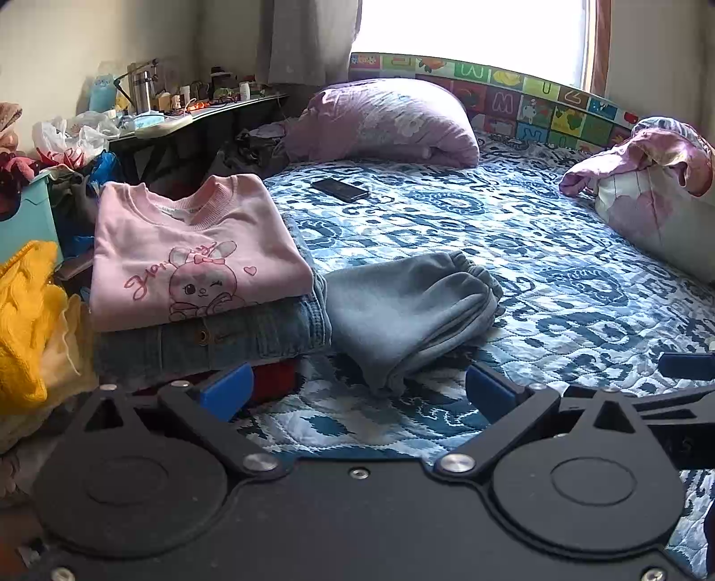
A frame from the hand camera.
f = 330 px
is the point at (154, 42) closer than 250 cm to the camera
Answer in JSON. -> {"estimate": true}
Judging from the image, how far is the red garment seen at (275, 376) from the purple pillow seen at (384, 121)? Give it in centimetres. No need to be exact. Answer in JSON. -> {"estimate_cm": 93}
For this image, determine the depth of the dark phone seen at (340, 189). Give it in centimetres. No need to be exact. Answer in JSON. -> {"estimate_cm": 87}
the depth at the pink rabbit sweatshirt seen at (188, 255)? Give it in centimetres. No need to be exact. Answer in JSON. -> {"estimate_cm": 27}
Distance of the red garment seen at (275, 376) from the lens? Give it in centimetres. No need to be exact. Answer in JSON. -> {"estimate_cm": 35}
